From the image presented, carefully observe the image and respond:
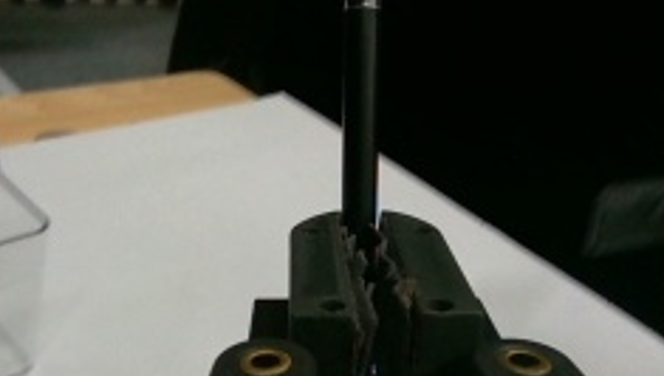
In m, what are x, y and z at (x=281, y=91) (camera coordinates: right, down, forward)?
(-0.130, -0.238, 1.566)

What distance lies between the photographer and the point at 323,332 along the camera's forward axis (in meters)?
0.069

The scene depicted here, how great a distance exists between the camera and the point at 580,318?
0.493 m

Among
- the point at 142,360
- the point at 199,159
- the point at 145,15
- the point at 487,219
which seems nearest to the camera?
the point at 142,360

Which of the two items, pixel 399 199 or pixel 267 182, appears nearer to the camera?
pixel 267 182

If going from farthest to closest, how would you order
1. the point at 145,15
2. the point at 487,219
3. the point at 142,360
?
1. the point at 145,15
2. the point at 487,219
3. the point at 142,360

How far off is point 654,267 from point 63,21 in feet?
6.513

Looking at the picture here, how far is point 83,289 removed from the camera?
0.332 metres

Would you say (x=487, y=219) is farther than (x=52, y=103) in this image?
Yes

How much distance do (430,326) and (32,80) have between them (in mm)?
1914

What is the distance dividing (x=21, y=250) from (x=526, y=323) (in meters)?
0.361

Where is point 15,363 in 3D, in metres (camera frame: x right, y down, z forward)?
(-0.144, 0.079, 0.265)

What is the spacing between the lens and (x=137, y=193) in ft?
1.393

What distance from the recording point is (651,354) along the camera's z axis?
19.10 inches

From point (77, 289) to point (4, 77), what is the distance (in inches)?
60.29

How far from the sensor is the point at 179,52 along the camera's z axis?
1.540 metres

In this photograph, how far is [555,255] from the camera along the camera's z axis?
46.61 inches

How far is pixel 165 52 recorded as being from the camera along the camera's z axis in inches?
87.84

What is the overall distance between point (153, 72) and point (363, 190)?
210.2 centimetres

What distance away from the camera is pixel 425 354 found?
0.071m

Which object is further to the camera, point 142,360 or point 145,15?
point 145,15

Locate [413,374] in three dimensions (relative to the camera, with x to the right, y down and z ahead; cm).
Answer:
(1.0, 2.2, 7.2)

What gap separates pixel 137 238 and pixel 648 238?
11.22 inches
